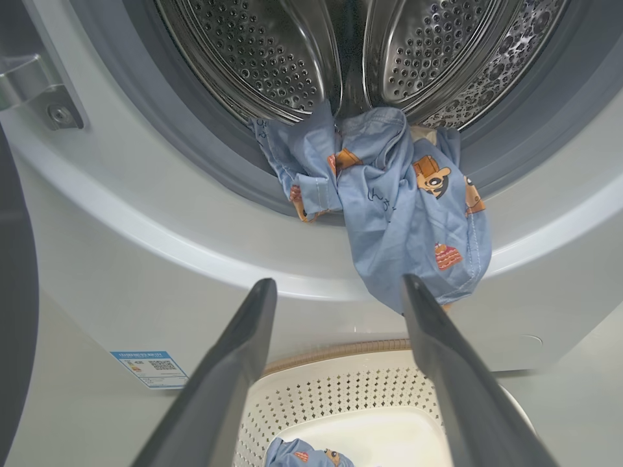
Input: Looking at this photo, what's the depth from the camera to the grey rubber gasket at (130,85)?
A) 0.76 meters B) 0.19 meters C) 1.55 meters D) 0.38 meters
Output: B
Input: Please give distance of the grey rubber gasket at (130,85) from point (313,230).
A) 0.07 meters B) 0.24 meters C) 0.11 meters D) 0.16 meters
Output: D
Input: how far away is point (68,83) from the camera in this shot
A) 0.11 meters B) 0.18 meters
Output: B
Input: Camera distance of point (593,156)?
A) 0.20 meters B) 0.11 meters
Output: A
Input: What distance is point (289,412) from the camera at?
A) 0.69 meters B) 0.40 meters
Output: B
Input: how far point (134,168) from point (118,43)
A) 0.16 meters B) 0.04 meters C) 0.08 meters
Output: C
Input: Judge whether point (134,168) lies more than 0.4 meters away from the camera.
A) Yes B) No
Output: B
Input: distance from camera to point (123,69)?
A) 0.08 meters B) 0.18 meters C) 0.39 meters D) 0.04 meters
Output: B
